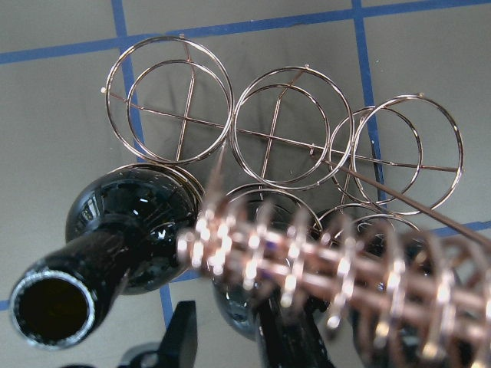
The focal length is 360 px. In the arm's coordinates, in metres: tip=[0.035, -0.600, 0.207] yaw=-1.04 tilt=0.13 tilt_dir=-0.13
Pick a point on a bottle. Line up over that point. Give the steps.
Bottle: pixel (125, 220)
Where the gripper would land: (273, 312)
Offset right in the picture ≈ -0.065 m
Offset up in the picture ≈ 0.043 m
Picture right, in the arm's axes = (cos(yaw), sin(yaw)) = (cos(-1.04), sin(-1.04)) = (0.506, -0.862)
Picture up, in the arm's axes = (-sin(yaw), cos(yaw)) = (0.862, 0.506)
Move = offset right * picture right + offset up * picture up = -0.065 * (0.506, -0.862) + 0.043 * (0.862, 0.506) = (0.004, 0.078) m
New position = tip + move = (0.035, -0.600) + (0.004, 0.078) = (0.039, -0.522) m
Distance to move = sqrt(0.004^2 + 0.078^2) = 0.078 m
Lined up before moving (within 0.02 m)? 0.078 >= 0.02, so no
